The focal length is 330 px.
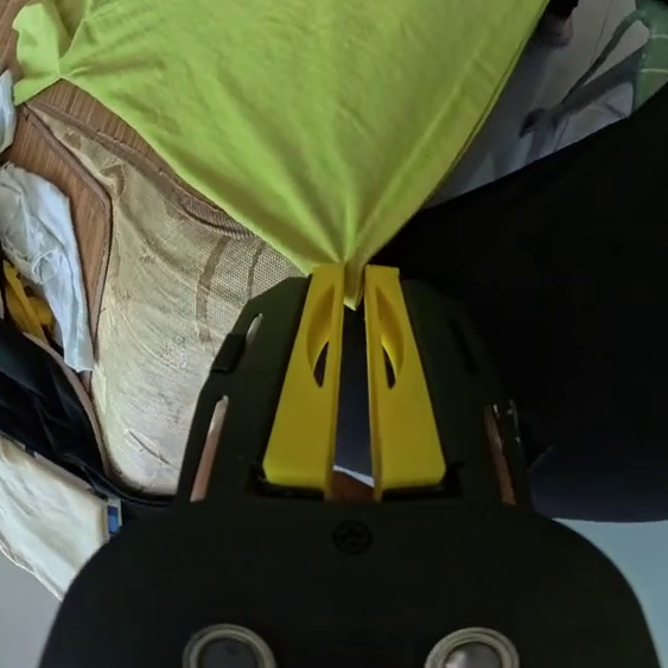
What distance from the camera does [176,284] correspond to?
22.8 cm

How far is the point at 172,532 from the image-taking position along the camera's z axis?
52 millimetres

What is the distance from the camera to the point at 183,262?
22.3 cm

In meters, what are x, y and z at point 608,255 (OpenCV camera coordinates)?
(0.136, -0.033, 0.128)

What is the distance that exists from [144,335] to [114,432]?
0.152m

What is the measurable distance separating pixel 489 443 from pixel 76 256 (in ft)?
1.414

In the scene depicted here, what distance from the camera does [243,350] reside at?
9.2 cm

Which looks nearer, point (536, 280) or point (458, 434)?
point (458, 434)

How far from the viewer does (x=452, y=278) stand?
0.620 feet

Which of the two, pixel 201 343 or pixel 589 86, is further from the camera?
pixel 589 86

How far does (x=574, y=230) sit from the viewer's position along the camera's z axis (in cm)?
14.5

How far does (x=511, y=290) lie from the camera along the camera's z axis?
16.5 centimetres

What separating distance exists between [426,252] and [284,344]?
148 mm

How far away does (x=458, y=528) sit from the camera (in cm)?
5.2

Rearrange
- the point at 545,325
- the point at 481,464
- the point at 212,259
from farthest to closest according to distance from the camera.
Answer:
the point at 212,259 → the point at 545,325 → the point at 481,464

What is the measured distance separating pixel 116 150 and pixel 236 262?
21.8cm

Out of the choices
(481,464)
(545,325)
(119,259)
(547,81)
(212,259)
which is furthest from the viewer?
(547,81)

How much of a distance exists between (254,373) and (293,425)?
0.018m

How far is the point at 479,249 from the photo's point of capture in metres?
0.183

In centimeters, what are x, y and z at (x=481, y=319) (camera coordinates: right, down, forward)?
(8.0, -0.6, 17.3)

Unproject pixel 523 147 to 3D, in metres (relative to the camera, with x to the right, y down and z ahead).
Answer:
(0.450, -0.426, 0.628)

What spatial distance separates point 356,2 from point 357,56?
47 mm

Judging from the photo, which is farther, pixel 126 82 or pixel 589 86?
pixel 589 86
